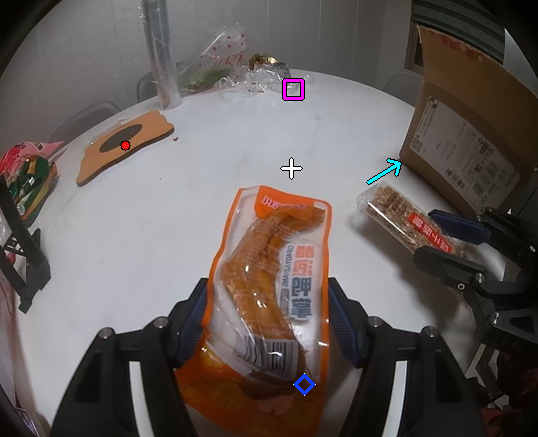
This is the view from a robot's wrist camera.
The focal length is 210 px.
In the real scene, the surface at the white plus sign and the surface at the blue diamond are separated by 18.3 cm, point to point.
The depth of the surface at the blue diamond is 8.3 cm.
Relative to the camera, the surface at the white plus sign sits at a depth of 20.1 cm.
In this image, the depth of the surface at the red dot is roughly 25.3 cm.
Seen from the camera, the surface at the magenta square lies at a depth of 37.9 cm.
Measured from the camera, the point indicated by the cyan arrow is 21.4 cm away.
